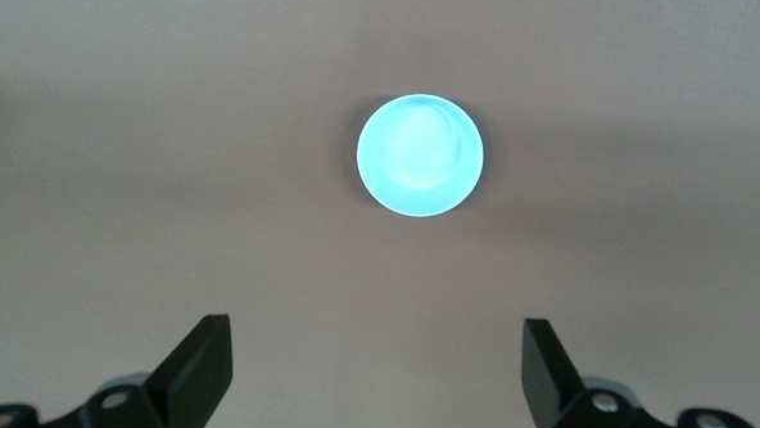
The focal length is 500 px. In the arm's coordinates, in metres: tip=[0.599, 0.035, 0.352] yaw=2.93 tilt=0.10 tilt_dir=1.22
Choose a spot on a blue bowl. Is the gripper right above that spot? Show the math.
Blue bowl: at (420, 143)
Spot straight below the gripper: (404, 134)
Offset right in the picture ≈ 0.016 m
Offset up in the picture ≈ -0.010 m
Picture right, in the arm's axes = (cos(yaw), sin(yaw)) = (cos(2.93), sin(2.93)) = (-0.978, 0.210)
Picture up, in the arm's axes = (-sin(yaw), cos(yaw)) = (-0.210, -0.978)
Move = offset right × picture right + offset up × picture up = 0.016 × (-0.978, 0.210) + (-0.010) × (-0.210, -0.978) = (-0.014, 0.013) m
Target = tip + move = (0.599, 0.035) + (-0.014, 0.013) = (0.585, 0.048) m
Distance to move = √((-0.014)² + 0.013²) = 0.019 m
Lined up (within 0.02 m)? 0.019 < 0.02, so yes
